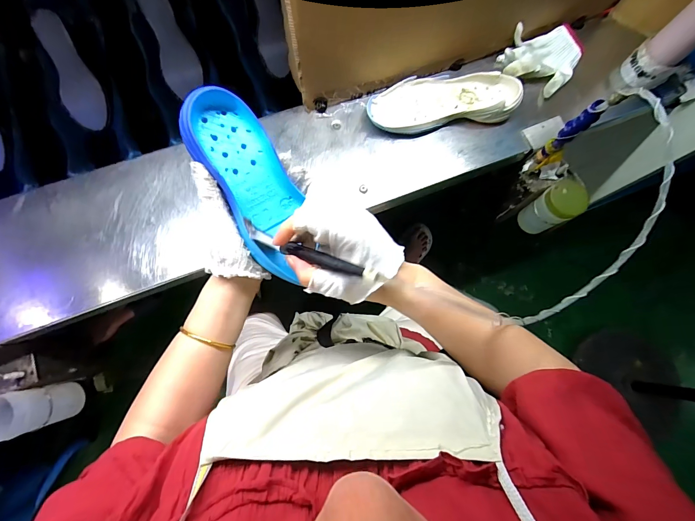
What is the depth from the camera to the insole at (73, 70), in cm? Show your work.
Opposite edges: (33, 13), (103, 128)
Real size parallel to the image plane ≈ 25.7 cm
Apparent size = √((103 - 33)² + (128 - 13)²) = 135 px
Focal length ≈ 330 px
Distance from the camera = focal length · real size / apparent size = 330 · 25.7 / 135 = 62.8 cm
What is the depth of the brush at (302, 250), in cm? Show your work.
Opposite edges: (246, 228), (363, 276)
Real size parallel to the image plane ≈ 11.8 cm
Apparent size = √((363 - 246)² + (276 - 228)²) = 126 px
Distance from the camera = focal length · real size / apparent size = 330 · 11.8 / 126 = 30.9 cm
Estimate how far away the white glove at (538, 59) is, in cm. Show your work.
Opposite edges: (566, 23), (531, 78)
Real size parallel to the image plane ≈ 12.7 cm
Apparent size = √((566 - 531)² + (78 - 23)²) = 65 px
Distance from the camera = focal length · real size / apparent size = 330 · 12.7 / 65 = 64.5 cm
